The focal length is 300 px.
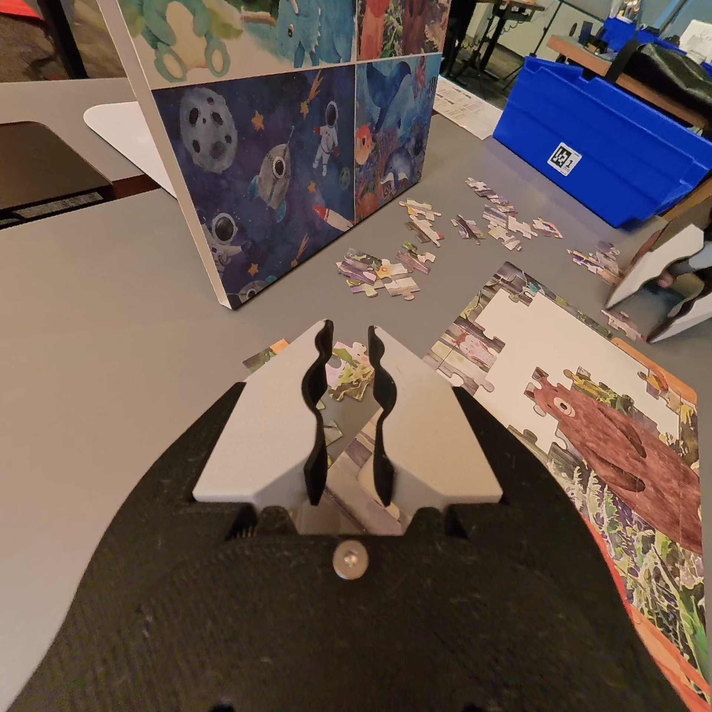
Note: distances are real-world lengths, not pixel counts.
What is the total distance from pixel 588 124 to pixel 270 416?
0.60m

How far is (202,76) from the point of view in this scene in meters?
0.13

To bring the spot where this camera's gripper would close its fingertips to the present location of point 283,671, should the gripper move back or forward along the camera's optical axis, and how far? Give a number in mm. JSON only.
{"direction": "back", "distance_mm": 113}

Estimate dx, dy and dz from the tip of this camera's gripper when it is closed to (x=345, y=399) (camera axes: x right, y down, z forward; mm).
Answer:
(-7, 42, 34)

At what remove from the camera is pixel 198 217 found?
0.493 feet

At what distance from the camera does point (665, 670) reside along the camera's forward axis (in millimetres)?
152

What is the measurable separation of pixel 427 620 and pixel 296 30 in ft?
0.79

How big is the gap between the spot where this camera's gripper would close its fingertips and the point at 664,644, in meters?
0.23

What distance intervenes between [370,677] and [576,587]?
0.04 meters

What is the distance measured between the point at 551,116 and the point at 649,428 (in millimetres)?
479

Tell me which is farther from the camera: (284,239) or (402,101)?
(402,101)

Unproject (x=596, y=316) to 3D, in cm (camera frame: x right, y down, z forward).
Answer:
(25.1, -4.2, 31.2)

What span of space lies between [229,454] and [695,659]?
10.43 inches

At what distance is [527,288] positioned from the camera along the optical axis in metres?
0.31

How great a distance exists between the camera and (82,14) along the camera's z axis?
1.88 m

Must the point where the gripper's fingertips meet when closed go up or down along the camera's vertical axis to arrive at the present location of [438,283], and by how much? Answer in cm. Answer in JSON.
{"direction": "up", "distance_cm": 5.2}

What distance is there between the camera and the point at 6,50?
1.48m

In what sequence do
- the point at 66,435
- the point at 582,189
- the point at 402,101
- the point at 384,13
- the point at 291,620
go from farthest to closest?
the point at 582,189 → the point at 402,101 → the point at 384,13 → the point at 66,435 → the point at 291,620

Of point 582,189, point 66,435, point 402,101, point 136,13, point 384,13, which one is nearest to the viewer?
point 136,13

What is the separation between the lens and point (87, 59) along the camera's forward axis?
1.61 m

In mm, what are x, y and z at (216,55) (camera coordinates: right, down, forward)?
(-61, -130, 130)

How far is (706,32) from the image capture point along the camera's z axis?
5.207 ft

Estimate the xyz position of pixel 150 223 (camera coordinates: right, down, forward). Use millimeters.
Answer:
(-152, -98, 221)

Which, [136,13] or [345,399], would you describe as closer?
[136,13]

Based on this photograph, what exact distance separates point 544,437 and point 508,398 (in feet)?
0.11

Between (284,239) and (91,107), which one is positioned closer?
(284,239)

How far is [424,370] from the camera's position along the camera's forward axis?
0.10m
